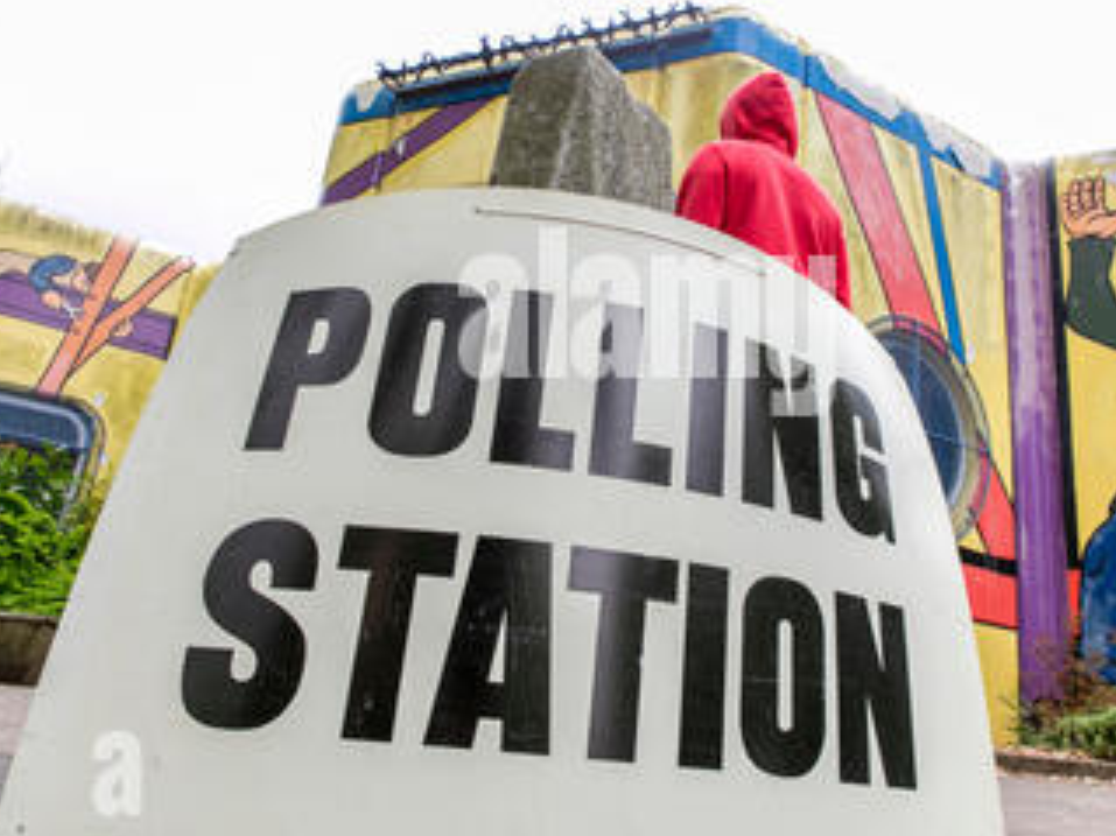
Please verify whether the lens is less than 430 mm from the white polling station sign.
Answer: no
What's the depth of point x=869, y=505 in this frame in millimetres? Roughly is fine.
Answer: 736 mm
Give the depth of point x=729, y=536 relative to the camera. Use millimetres. Roughly is fine.
Answer: 709 mm
Determine whether point x=771, y=690 is positioned at a distance of less than 1000 mm from the camera.
Answer: yes
What's the 3D distance the white polling station sign near x=516, y=561 to point x=869, y=505 in millimetres? Roughly is fine.
Answer: 232 mm
Compute the norm of the vector from point x=771, y=690 to point x=729, y=536. Use millimetres. Roughly is fine.
Answer: 98 mm
Check whether the distance from the camera to point x=907, y=680 is below 370 mm.
Answer: no
